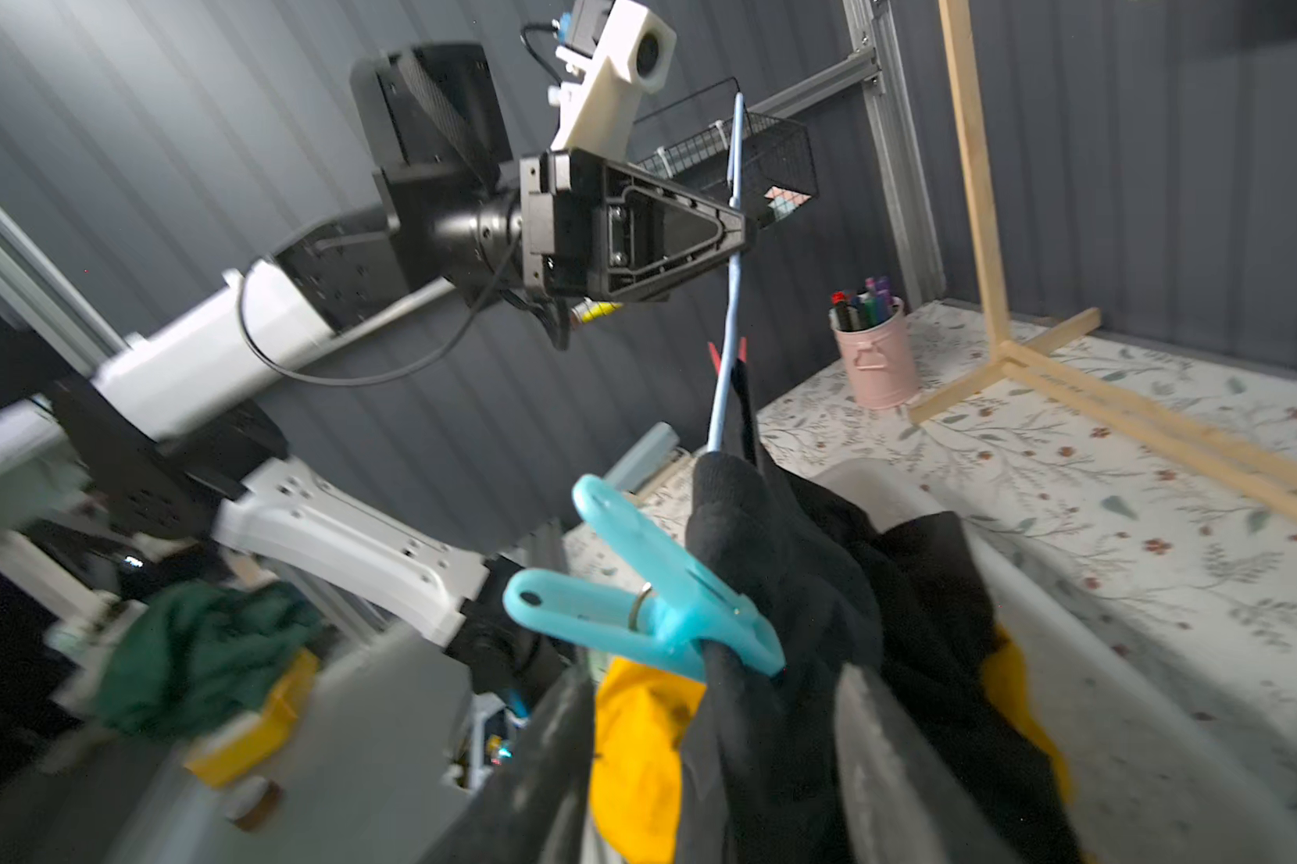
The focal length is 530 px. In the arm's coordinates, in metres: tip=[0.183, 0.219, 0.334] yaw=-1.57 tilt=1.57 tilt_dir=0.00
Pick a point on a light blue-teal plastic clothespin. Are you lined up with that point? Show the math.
Light blue-teal plastic clothespin: pixel (707, 617)
Going straight down, the gripper lands at: (731, 707)
Error right in the image ≈ -0.002 m
Error up in the image ≈ 0.013 m
Image right, in the arm's axes = (cos(yaw), sin(yaw)) = (cos(-1.57), sin(-1.57)) = (0.001, -1.000)
Image up, in the arm's axes = (-sin(yaw), cos(yaw)) = (1.000, 0.001)
Move = error right × image right + error up × image up = -0.002 × (0.001, -1.000) + 0.013 × (1.000, 0.001) = (0.013, 0.002) m
New position = tip + move = (0.183, 0.219) + (0.013, 0.002) = (0.196, 0.221) m
Distance to move = √(0.013² + 0.002²) = 0.013 m
Lined up (within 0.02 m)? 0.013 < 0.02, so yes
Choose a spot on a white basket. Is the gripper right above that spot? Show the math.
White basket: pixel (1170, 809)
Going straight down, the gripper lands at: (731, 707)
Error right in the image ≈ 0.134 m
Error up in the image ≈ 0.084 m (as if seen from straight overhead; perspective puts the point's pixel below the landing spot)
Image right, in the arm's axes = (cos(yaw), sin(yaw)) = (cos(-1.57), sin(-1.57)) = (0.001, -1.000)
Image up, in the arm's axes = (-sin(yaw), cos(yaw)) = (1.000, 0.001)
Move = error right × image right + error up × image up = 0.134 × (0.001, -1.000) + 0.084 × (1.000, 0.001) = (0.084, -0.134) m
New position = tip + move = (0.183, 0.219) + (0.084, -0.134) = (0.267, 0.085) m
Distance to move = √(0.084² + (-0.134)²) = 0.158 m
Lined up (within 0.02 m)? 0.158 ≥ 0.02, so no
